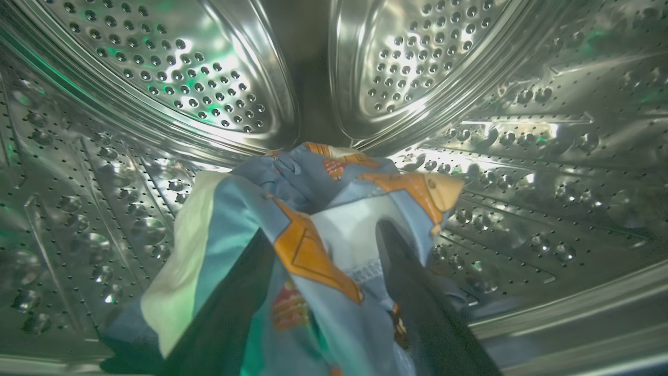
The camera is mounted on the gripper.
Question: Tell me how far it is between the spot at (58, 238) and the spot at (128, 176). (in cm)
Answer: 7.2

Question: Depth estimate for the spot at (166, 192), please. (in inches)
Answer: 9.6

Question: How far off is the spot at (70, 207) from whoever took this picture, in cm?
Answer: 19.1

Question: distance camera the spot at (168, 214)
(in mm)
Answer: 237

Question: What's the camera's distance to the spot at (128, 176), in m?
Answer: 0.229

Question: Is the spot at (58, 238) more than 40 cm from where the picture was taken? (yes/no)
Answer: No.

